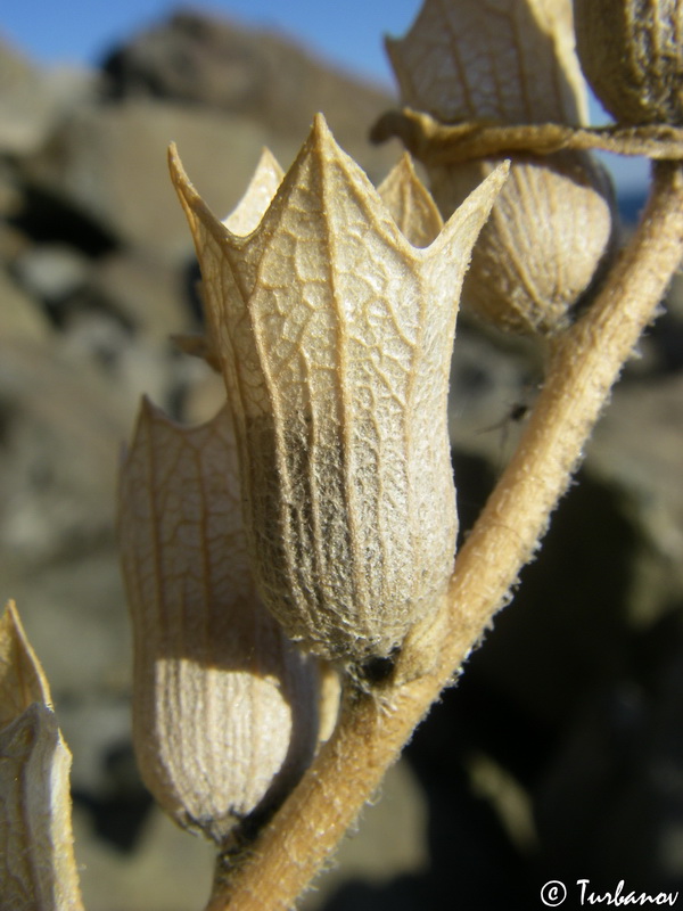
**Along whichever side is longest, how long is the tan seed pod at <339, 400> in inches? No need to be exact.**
1

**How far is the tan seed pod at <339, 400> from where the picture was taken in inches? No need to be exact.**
2

